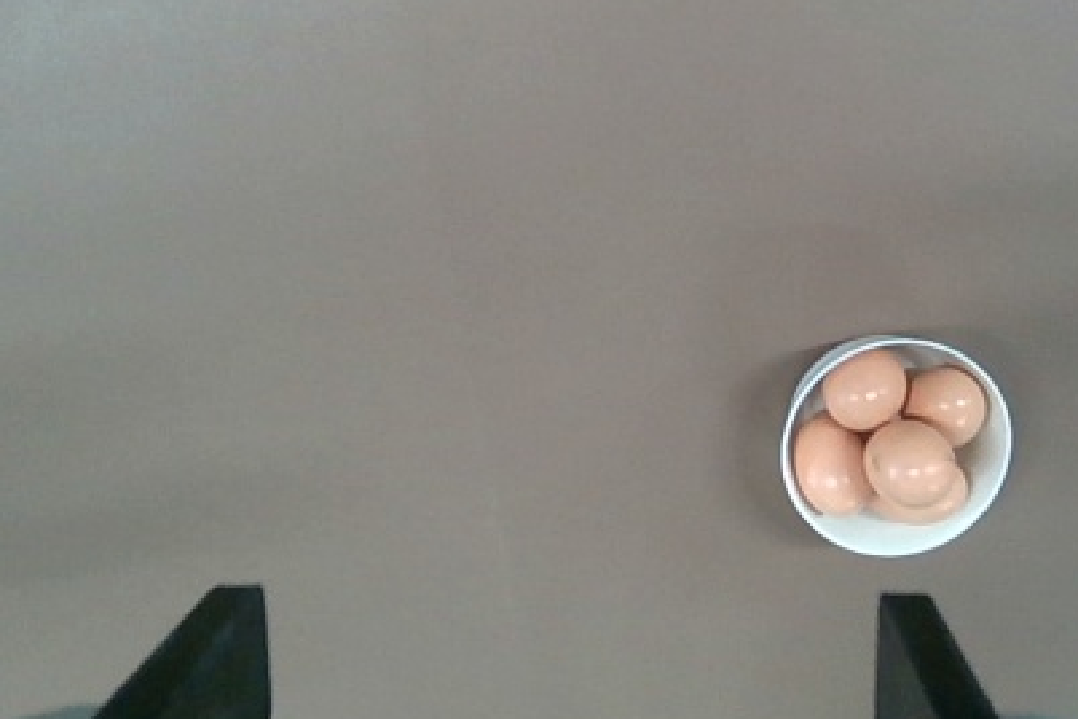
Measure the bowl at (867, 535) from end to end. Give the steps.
Real size ≈ 11.6 cm
Edges: (781, 446), (1009, 446)
Size in the image = 1009 - 781 = 228 px
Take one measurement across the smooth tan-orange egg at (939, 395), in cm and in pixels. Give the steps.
Real size ≈ 4.0 cm
Edges: (913, 378), (983, 423)
Size in the image = √((983 - 913)² + (423 - 378)²) = 83 px
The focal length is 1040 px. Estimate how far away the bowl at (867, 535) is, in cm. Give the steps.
Depth = focal length × real size / size in the image = 1040 × 11.6 / 228 = 52.9 cm
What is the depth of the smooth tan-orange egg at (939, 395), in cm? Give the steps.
Depth = focal length × real size / size in the image = 1040 × 4.0 / 83 = 50.1 cm
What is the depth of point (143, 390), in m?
0.557
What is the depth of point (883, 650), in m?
0.143
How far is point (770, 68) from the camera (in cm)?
53.2
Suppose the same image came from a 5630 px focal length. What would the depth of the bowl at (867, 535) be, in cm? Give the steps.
Depth = focal length × real size / size in the image = 5630 × 11.6 / 228 = 286.4 cm
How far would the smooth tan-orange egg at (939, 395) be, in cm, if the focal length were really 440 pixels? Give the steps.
Depth = focal length × real size / size in the image = 440 × 4.0 / 83 = 21.2 cm
